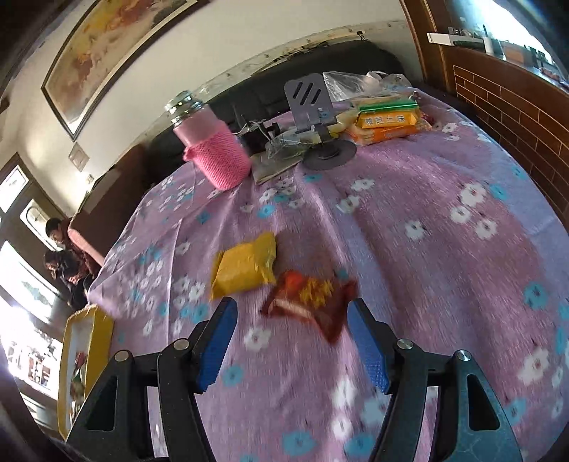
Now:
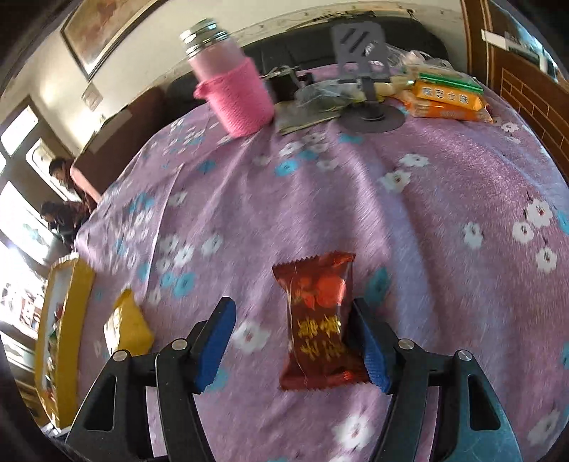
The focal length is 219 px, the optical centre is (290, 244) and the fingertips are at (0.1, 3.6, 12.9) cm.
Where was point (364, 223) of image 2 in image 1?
[327, 241]
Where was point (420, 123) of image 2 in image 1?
[368, 150]
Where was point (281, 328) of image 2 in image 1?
[278, 327]
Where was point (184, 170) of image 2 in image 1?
[184, 223]
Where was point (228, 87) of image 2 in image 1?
[210, 149]
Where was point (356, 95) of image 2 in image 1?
[313, 139]
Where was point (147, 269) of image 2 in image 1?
[166, 308]
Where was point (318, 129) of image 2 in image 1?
[287, 174]
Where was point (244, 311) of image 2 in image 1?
[249, 321]
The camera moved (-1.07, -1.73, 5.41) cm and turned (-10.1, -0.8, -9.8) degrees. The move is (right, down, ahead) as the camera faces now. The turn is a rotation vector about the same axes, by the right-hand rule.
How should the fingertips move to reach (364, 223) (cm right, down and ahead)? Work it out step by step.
Match in image 1: (327, 241)
Lens distortion: too large to triangulate
Depth ≈ 14.2 cm
Right of the camera ≈ 5.0 cm
Down from the camera ≈ -1.4 cm
From the fingertips = (right, down, depth) - fingertips = (5.0, -1.4, 14.2) - (0.1, 3.6, 12.9) = (4.9, -5.0, 1.3) cm
Between the fingers? no
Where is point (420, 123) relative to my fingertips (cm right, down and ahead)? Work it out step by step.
Match in image 1: (368, 150)
Lens distortion: too large to triangulate
Depth ≈ 18.3 cm
Right of the camera ≈ 14.3 cm
Down from the camera ≈ -13.3 cm
From the fingertips = (right, down, depth) - fingertips = (14.3, -13.3, 18.3) - (0.1, 3.6, 12.9) = (14.2, -16.9, 5.4) cm
Between the fingers? no
